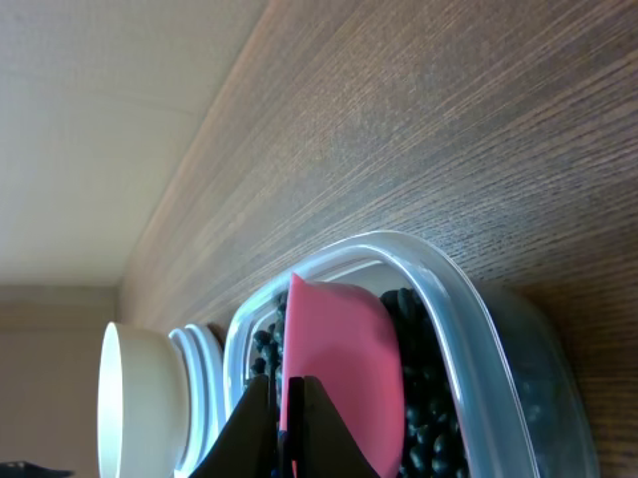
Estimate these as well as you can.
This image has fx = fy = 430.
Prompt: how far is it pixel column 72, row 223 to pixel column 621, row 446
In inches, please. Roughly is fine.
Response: 33 in.

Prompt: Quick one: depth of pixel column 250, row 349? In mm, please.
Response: 219 mm.

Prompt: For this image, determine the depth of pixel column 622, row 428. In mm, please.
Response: 142 mm.

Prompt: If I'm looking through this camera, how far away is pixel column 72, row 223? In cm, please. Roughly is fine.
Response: 76 cm.

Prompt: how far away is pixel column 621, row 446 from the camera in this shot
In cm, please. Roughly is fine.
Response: 14 cm.

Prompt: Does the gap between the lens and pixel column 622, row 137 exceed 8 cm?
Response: Yep.

